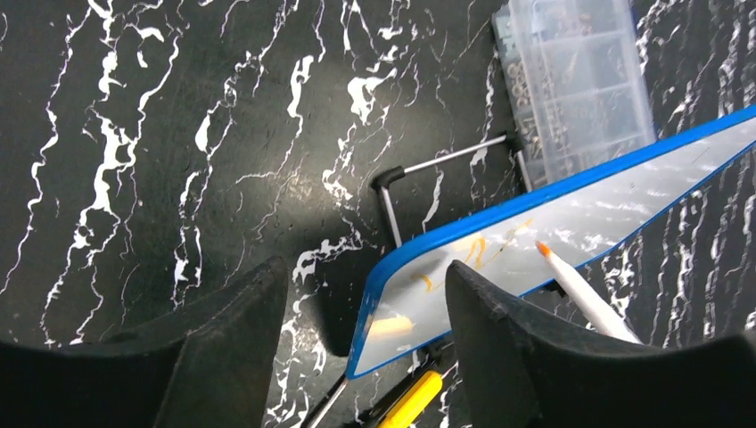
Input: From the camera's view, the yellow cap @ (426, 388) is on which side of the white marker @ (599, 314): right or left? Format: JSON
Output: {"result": "left"}
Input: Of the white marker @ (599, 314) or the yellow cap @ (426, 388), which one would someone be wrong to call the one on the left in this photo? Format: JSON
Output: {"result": "the white marker"}
